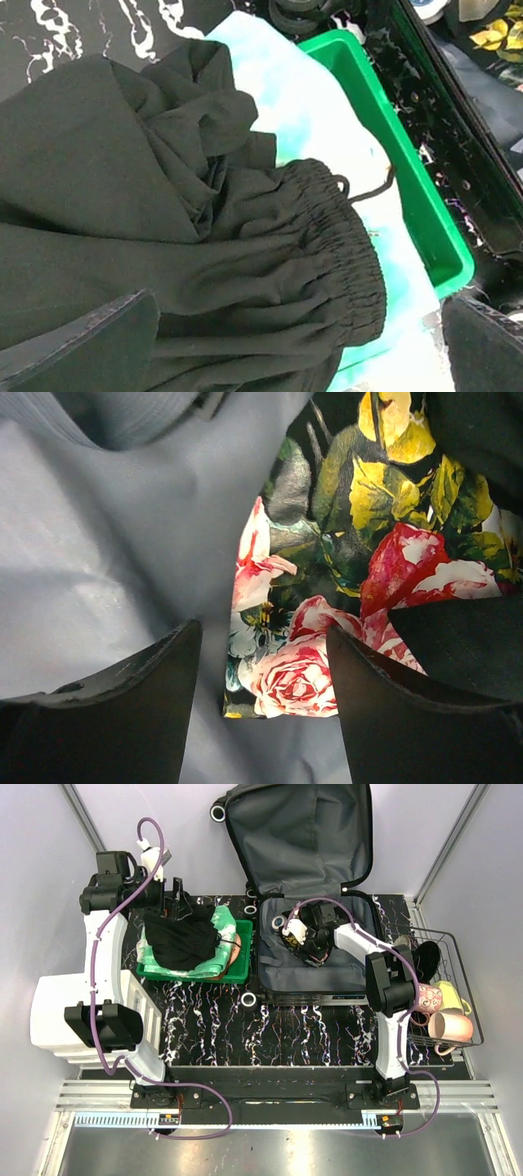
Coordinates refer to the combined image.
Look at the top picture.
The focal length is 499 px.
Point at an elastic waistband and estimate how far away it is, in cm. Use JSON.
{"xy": [345, 259], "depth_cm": 29.5}
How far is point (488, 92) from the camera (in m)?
0.492
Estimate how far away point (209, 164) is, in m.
0.276
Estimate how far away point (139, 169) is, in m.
0.219
